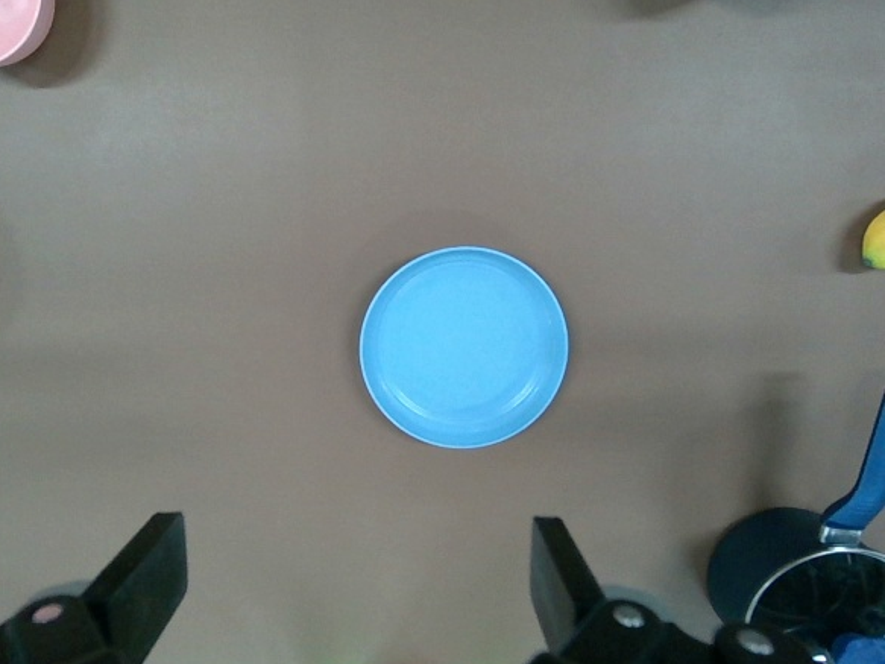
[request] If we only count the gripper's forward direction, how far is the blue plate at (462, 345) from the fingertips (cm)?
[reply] Close to 41.7 centimetres.
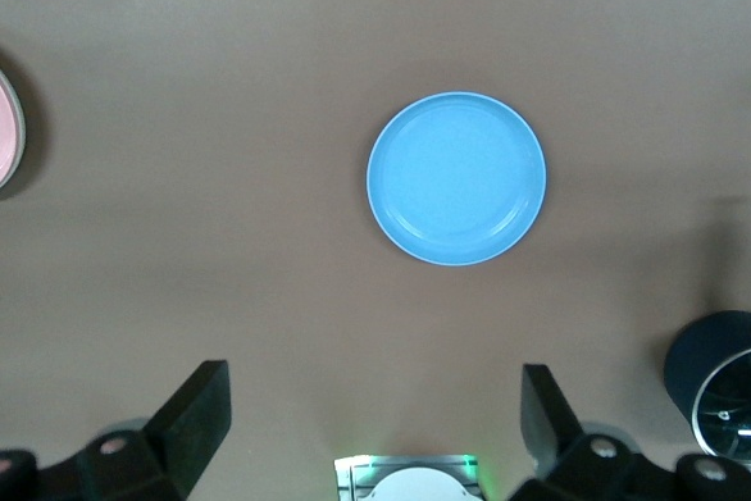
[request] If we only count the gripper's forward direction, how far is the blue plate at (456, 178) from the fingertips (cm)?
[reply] Close to 41.3 centimetres.
